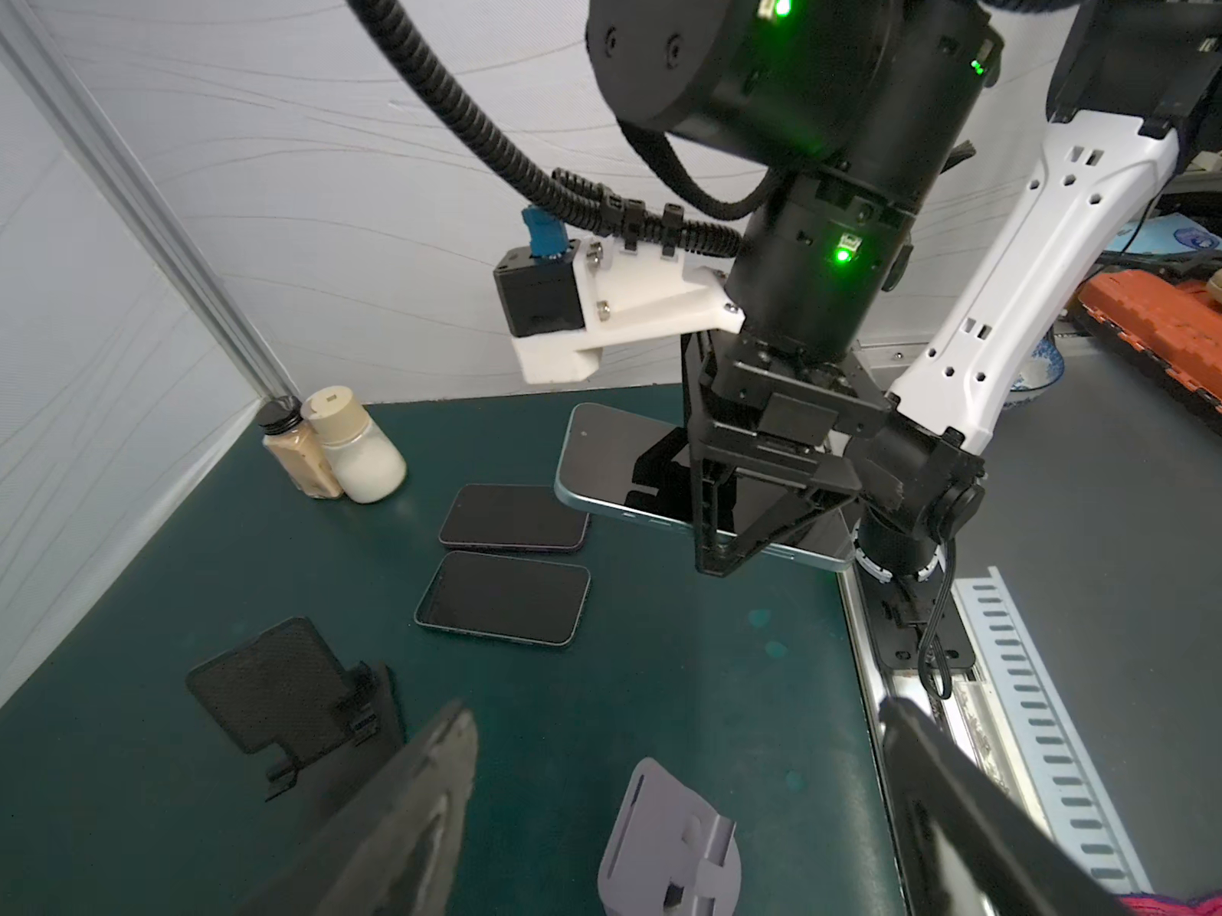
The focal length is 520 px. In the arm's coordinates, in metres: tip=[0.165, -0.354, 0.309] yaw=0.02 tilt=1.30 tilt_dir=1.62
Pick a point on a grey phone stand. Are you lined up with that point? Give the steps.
Grey phone stand: pixel (670, 848)
Where the gripper would land if it went straight down: below the picture
Gap right in the picture ≈ -0.023 m
Gap up in the picture ≈ 0.028 m
Picture right, in the arm's axes = (cos(yaw), sin(yaw)) = (cos(0.02), sin(0.02)) = (1.000, 0.020)
Picture up, in the arm's axes = (-sin(yaw), cos(yaw)) = (-0.020, 1.000)
Move = gap right * picture right + gap up * picture up = -0.023 * (1.000, 0.020) + 0.028 * (-0.020, 1.000) = (-0.024, 0.028) m
Target = tip + move = (0.165, -0.354) + (-0.024, 0.028) = (0.141, -0.326) m
Distance to move = sqrt((-0.024)^2 + 0.028^2) = 0.037 m
Lined up (within 0.02 m)? 0.037 >= 0.02, so no
